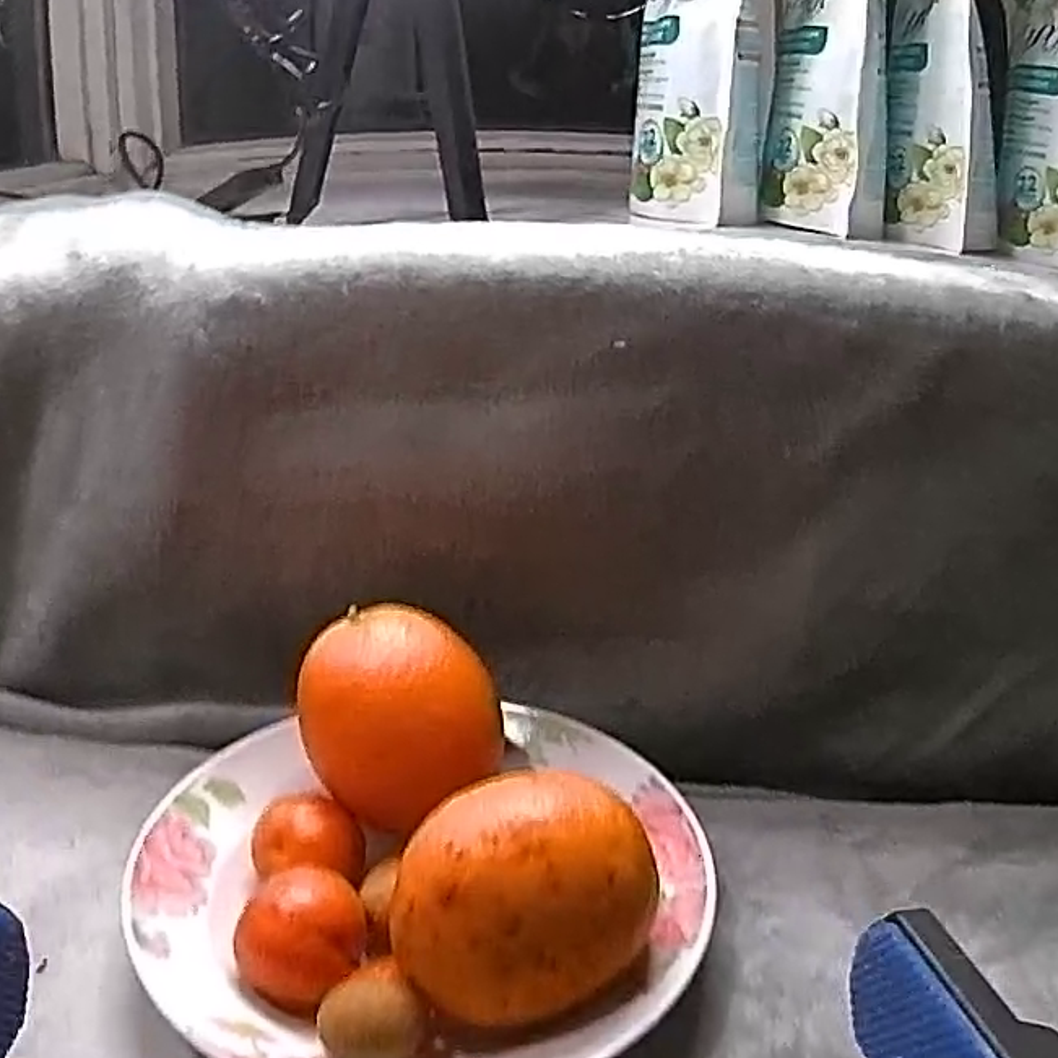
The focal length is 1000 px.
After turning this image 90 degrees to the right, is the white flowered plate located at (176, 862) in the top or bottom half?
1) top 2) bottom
1
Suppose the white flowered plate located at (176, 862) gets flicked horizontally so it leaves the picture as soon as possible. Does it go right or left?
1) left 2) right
1
